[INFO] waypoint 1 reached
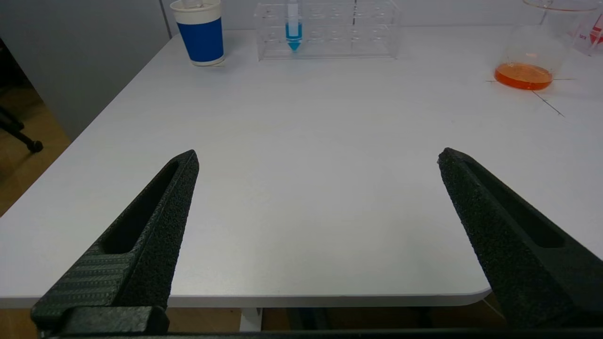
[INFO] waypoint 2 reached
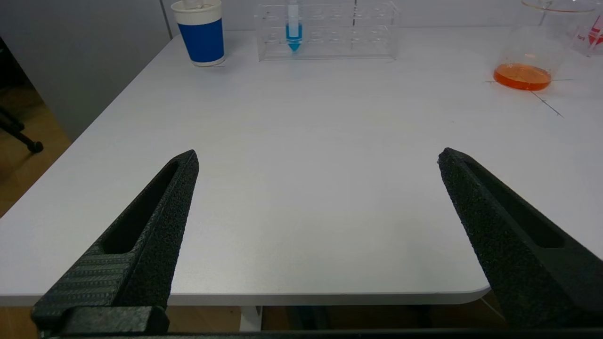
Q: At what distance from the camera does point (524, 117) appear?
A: 0.375 m
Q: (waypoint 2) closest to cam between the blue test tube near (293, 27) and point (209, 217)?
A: Point (209, 217)
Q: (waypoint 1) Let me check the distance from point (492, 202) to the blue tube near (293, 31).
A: 0.501 m
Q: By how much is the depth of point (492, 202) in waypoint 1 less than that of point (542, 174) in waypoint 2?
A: 0.210 m
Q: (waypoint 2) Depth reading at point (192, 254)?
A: 0.248 m
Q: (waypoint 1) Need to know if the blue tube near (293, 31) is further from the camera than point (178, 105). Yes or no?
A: Yes
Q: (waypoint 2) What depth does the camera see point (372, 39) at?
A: 0.548 m
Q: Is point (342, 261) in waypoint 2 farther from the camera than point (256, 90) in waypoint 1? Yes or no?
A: No
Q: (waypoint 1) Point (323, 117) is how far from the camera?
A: 0.387 m
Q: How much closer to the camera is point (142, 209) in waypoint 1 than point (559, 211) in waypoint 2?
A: 0.176 m
